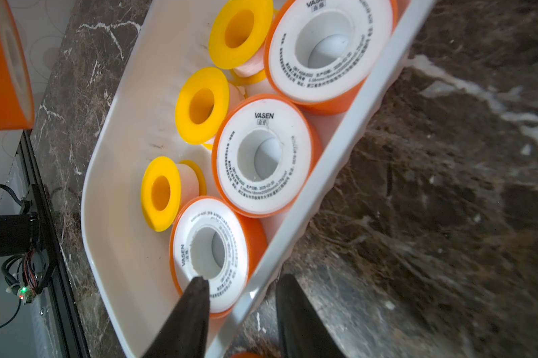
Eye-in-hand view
Prompt: If the yellow spool at column 172, row 182 stays put and the sealing tape spool at column 333, row 26 is nudged so they separate, which way is the sealing tape spool at column 333, row 26 nudged, right or left, as the camera sees it?
Response: right

Prompt: If this photo were mirrored left-to-right, would the yellow spool at column 172, row 182 appear on the right or left of the sealing tape spool at column 333, row 26?
Response: right

Prompt: Plotting raw top-origin pixel (x, y) centers on a standard y-up chart, which point sits nearer the chart's bottom, the sealing tape spool at column 333, row 26 or the yellow spool at column 172, row 182?
Response: the sealing tape spool

